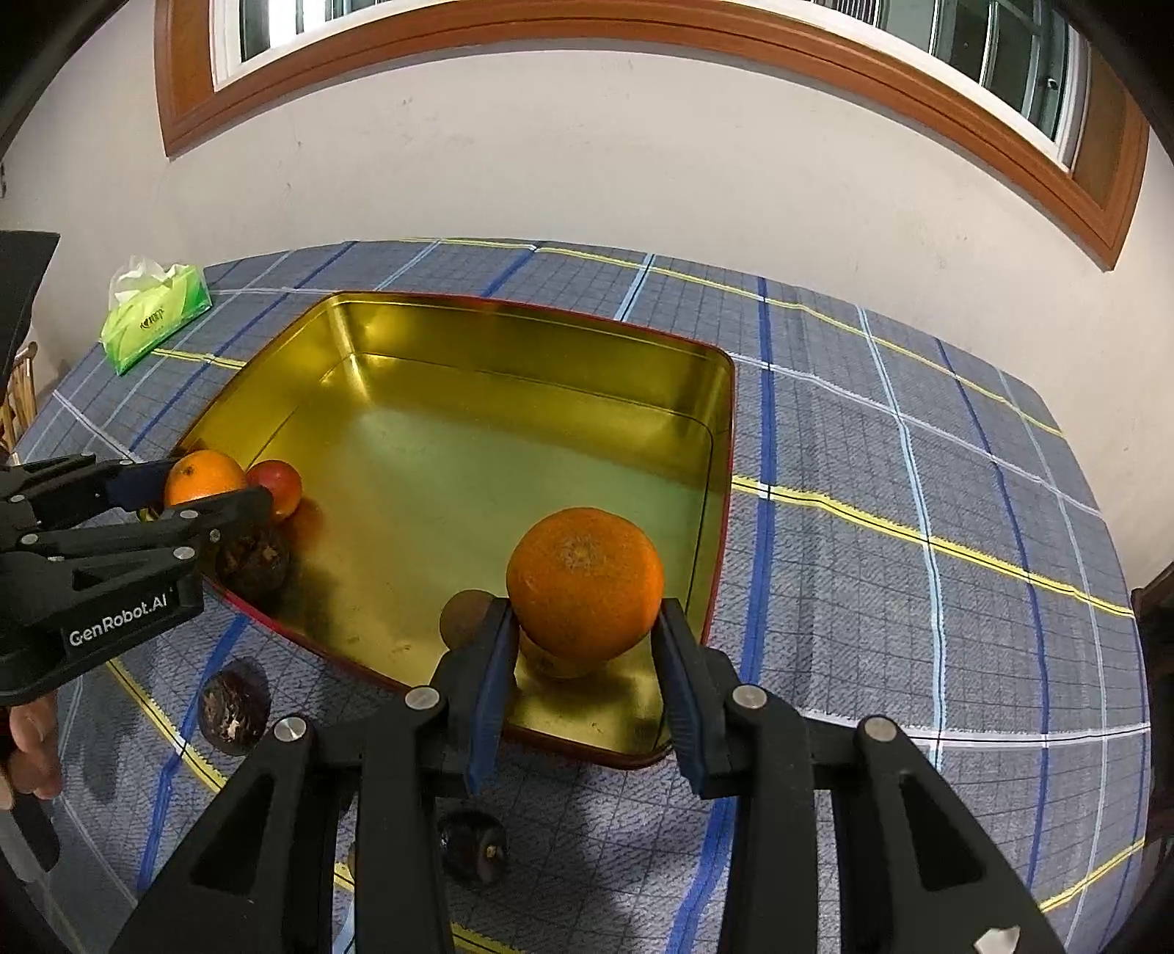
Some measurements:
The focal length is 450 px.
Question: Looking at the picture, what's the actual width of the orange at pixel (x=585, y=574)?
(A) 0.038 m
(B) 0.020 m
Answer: A

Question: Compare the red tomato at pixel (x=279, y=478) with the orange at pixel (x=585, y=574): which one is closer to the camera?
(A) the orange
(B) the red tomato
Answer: A

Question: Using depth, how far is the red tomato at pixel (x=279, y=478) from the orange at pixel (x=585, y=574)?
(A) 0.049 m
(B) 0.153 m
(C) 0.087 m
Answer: B

